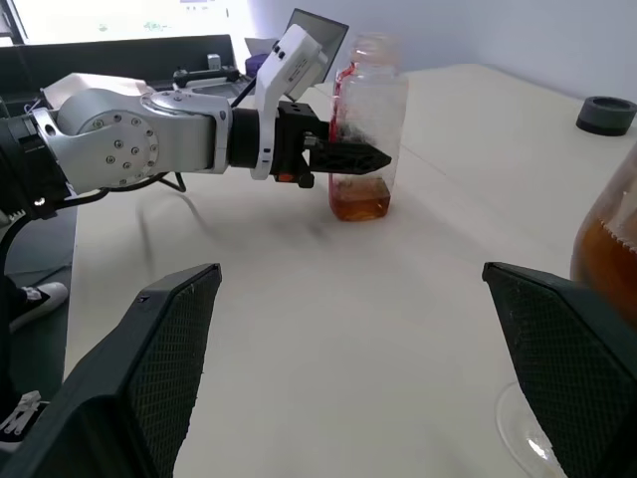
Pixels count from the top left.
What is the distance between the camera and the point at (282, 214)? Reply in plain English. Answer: It's about 0.407 m away.
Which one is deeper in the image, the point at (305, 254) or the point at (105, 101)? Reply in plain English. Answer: The point at (305, 254) lies farther out.
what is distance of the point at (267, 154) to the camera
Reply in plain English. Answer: Looks like 0.344 m.
